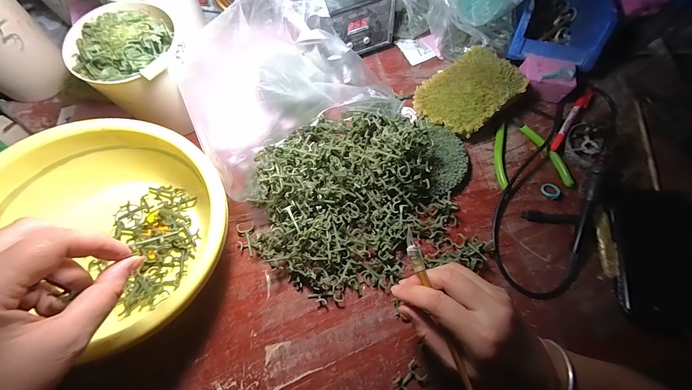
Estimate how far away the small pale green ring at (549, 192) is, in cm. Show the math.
Opposite edges: (540, 191), (561, 191)
True size across the view ≈ 2.9 cm
Size in the image = 561 - 540 = 21 px
Focal length ≈ 290 px
Distance = focal length * true size / size in the image = 290 * 2.9 / 21 = 40.0 cm
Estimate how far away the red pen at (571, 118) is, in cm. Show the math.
Opposite edges: (591, 88), (550, 151)
True size across the view ≈ 10.8 cm
Size in the image = sqrt((591 - 550)^2 + (151 - 88)^2) = 75 px
Distance = focal length * true size / size in the image = 290 * 10.8 / 75 = 41.8 cm
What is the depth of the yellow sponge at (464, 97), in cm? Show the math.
Opposite edges: (430, 122), (506, 59)
True size across the view ≈ 13.5 cm
Size in the image = sqrt((506 - 430)^2 + (122 - 59)^2) = 99 px
Distance = focal length * true size / size in the image = 290 * 13.5 / 99 = 39.5 cm
